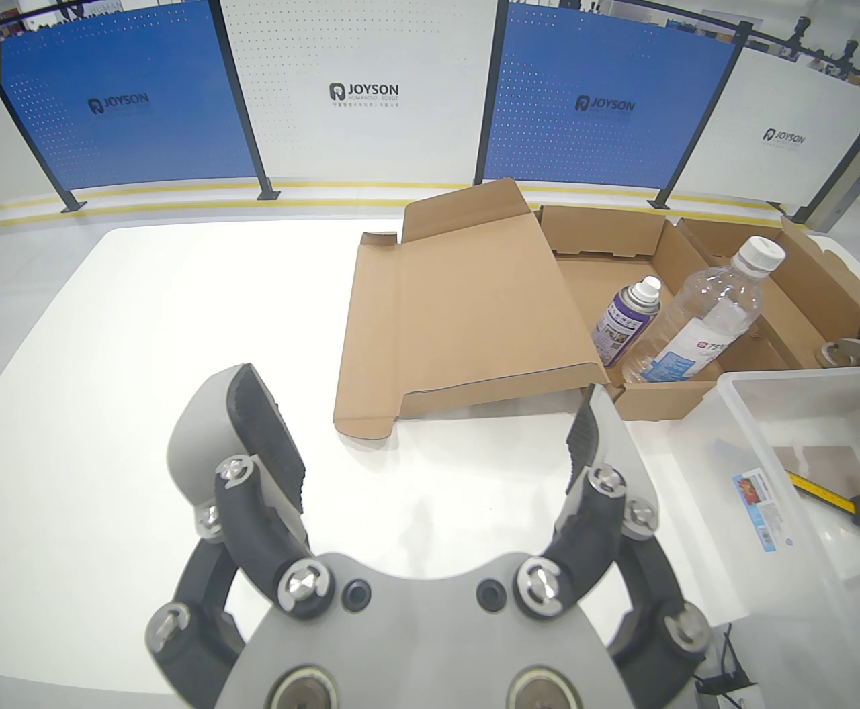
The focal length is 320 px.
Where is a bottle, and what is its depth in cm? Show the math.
Position in the image: (717, 303)
Opposite edges: (677, 293), (734, 339)
Apparent span = sqrt((734 - 677)^2 + (339 - 293)^2) = 73 px
Physical span: about 6.4 cm
Depth = focal length * physical span / apparent span = 320 * 6.4 / 73 = 28.1 cm
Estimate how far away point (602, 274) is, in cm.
48.9
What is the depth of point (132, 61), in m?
1.53
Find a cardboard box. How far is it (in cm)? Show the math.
Position in the image: (461, 313)
Opposite edges: (345, 333), (562, 278)
Apparent span = sqrt((562 - 345)^2 + (333 - 278)^2) = 224 px
Physical span: about 26.7 cm
Depth = focal length * physical span / apparent span = 320 * 26.7 / 224 = 38.1 cm
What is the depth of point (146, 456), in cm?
30.1
